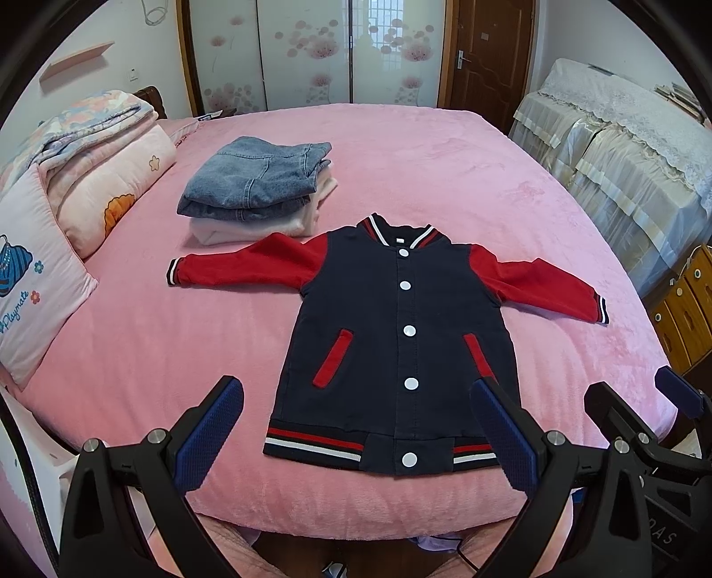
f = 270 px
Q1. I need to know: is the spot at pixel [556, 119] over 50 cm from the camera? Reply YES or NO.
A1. YES

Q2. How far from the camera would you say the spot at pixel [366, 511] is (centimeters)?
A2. Approximately 22.8 cm

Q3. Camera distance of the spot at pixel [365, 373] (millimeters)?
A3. Approximately 317 mm

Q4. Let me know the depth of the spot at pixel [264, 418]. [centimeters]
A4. Approximately 28.6 cm

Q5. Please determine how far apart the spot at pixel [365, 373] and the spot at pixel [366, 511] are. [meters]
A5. Approximately 0.164 m

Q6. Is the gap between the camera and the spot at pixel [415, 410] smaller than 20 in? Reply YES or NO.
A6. YES

